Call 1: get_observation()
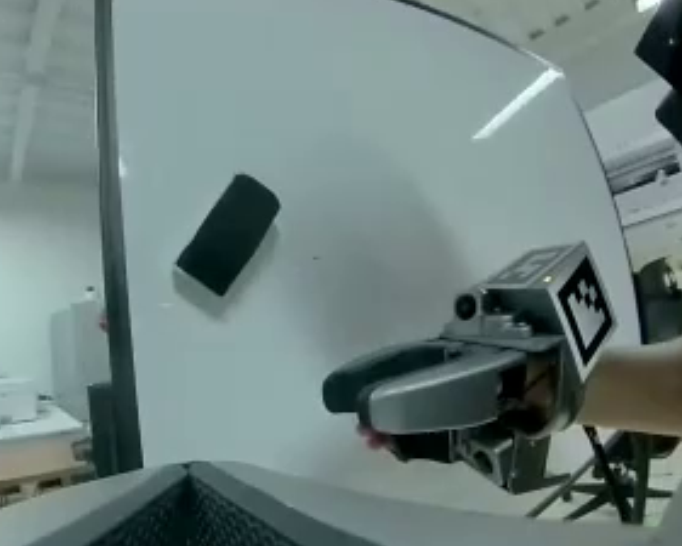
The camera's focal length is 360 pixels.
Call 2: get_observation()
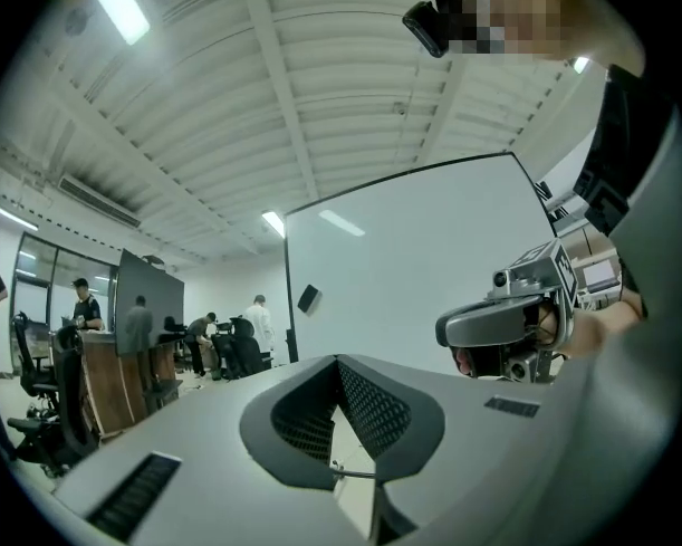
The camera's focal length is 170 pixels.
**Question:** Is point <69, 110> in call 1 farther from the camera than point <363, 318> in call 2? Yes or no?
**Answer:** Yes.

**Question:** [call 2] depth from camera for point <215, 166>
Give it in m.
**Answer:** 1.518 m.

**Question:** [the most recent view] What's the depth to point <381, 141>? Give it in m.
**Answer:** 1.652 m.

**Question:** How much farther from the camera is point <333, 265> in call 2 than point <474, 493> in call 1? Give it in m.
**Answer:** 0.222 m.

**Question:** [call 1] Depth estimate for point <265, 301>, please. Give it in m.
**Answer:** 0.343 m.

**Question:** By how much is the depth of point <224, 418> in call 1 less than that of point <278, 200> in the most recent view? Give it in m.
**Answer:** 2.153 m.

